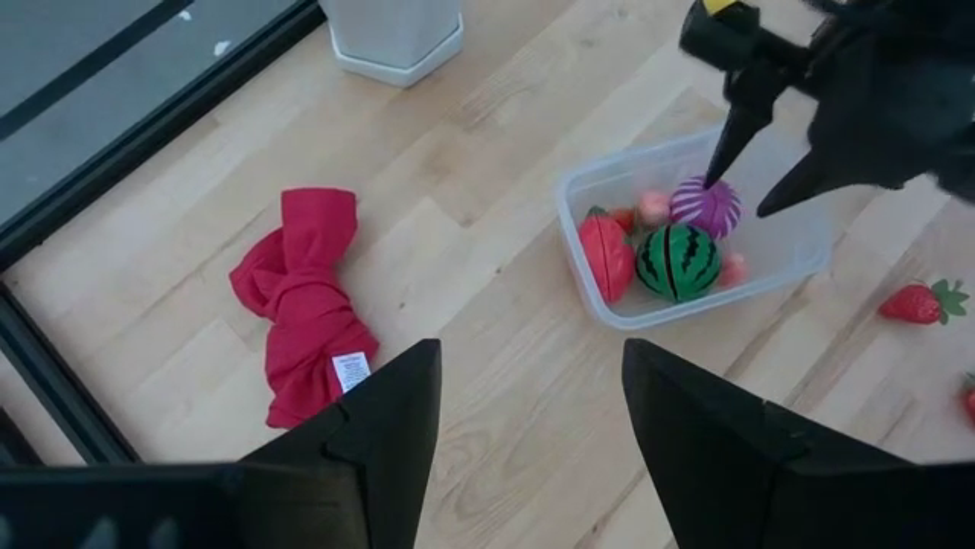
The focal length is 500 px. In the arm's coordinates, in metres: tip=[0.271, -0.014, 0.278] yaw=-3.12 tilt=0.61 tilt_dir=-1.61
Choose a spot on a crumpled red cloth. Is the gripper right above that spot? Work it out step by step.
Crumpled red cloth: at (305, 305)
Going straight down, the gripper lands at: (491, 396)
Offset right in the picture ≈ -0.137 m
Offset up in the picture ≈ 0.063 m
Picture right, in the arm's axes = (cos(yaw), sin(yaw)) = (cos(-3.12), sin(-3.12)) = (-1.000, -0.022)
Picture up, in the arm's axes = (-sin(yaw), cos(yaw)) = (0.022, -1.000)
Move = offset right × picture right + offset up × picture up = -0.137 × (-1.000, -0.022) + 0.063 × (0.022, -1.000) = (0.138, -0.060) m
Goal = tip + move = (0.271, -0.014) + (0.138, -0.060) = (0.409, -0.074) m
Distance to move = √(0.138² + (-0.060)²) = 0.150 m
Lined up (within 0.02 m)? 0.150 ≥ 0.02, so no
